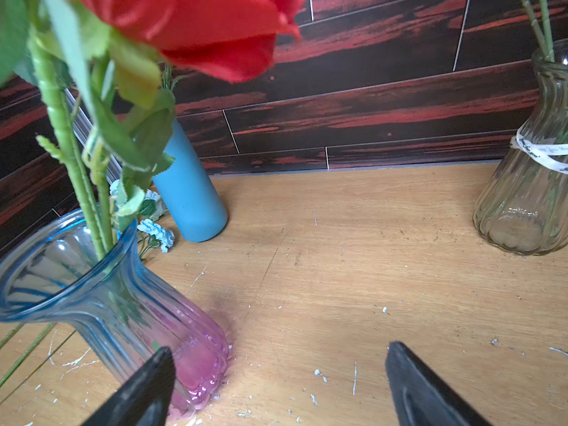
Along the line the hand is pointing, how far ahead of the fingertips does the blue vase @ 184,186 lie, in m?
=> Roughly 0.340 metres.
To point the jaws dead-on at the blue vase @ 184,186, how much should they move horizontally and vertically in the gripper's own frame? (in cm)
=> The gripper should go 16.1 centimetres left and 5.8 centimetres down.
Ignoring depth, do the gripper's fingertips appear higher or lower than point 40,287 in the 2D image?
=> In the 2D image, the gripper's fingertips appear lower than point 40,287.
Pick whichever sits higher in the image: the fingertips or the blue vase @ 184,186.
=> In the image, the blue vase @ 184,186 appears higher than the fingertips.
